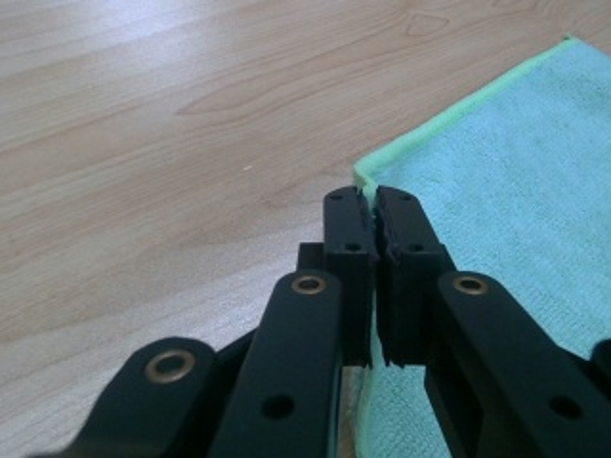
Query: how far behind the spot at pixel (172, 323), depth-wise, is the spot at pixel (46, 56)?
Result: ~4.5 centimeters.
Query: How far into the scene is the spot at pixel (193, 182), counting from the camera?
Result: ~15.7 centimeters.
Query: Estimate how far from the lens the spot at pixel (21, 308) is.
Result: ~13.1 centimeters.
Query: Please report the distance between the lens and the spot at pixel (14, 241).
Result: ~14.0 centimeters.
